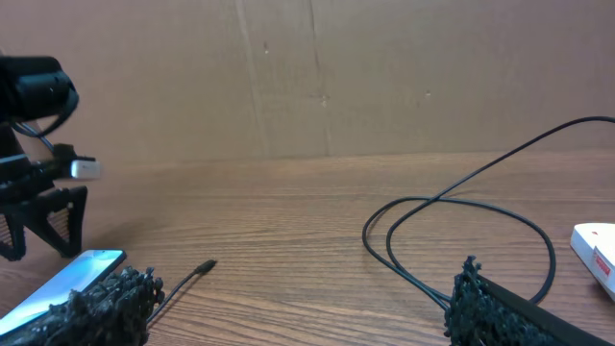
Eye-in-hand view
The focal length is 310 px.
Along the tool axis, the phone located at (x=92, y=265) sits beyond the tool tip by 25.7 centimeters.
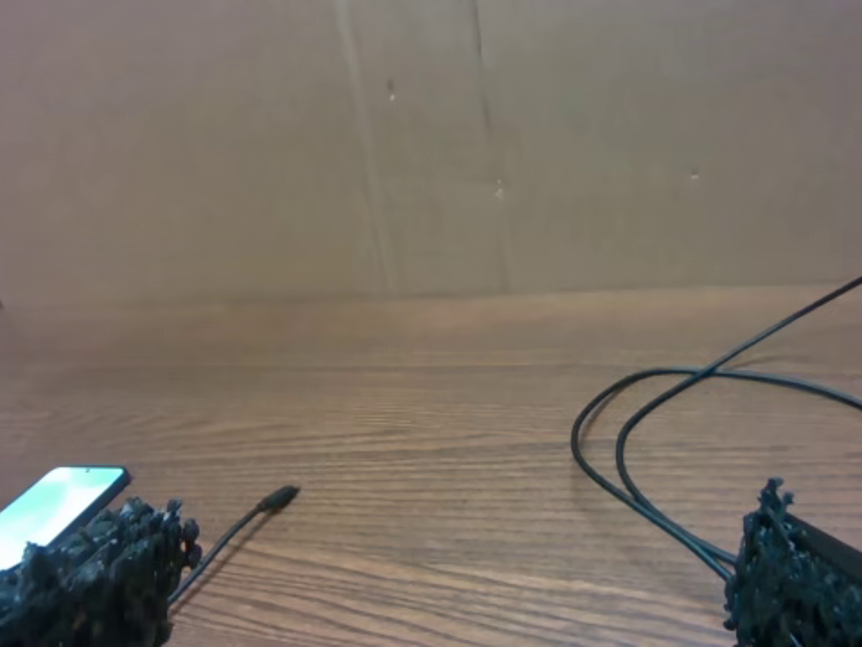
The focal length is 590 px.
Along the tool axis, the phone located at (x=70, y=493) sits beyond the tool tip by 26.0 centimeters.
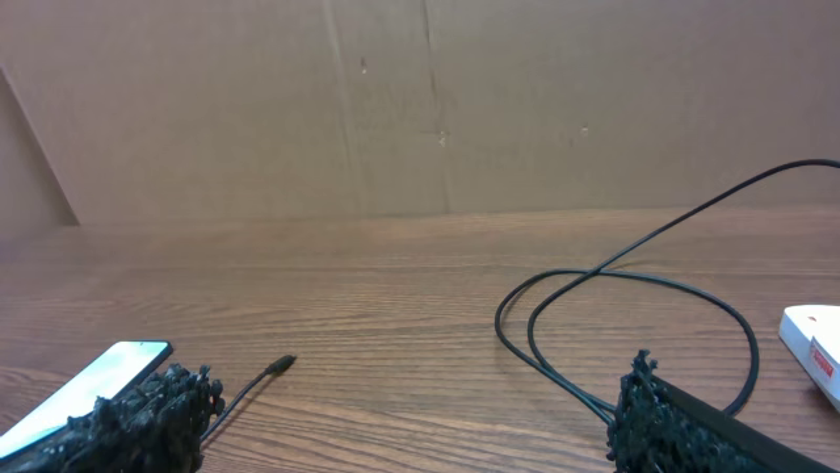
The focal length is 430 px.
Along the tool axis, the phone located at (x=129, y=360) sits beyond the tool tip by 26.0 centimeters.
